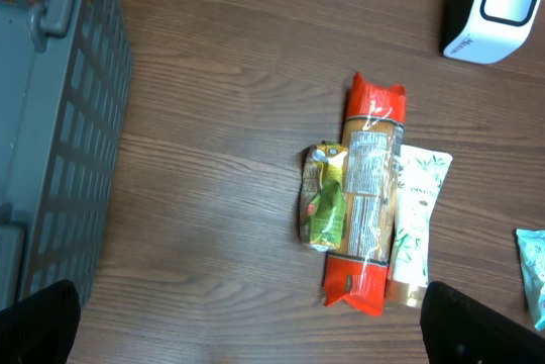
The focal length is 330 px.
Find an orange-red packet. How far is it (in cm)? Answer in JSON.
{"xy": [372, 130], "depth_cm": 41.9}
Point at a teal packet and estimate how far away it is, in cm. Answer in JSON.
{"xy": [543, 243], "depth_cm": 46.5}
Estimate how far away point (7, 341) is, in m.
0.07
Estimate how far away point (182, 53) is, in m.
0.45
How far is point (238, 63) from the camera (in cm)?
45.2
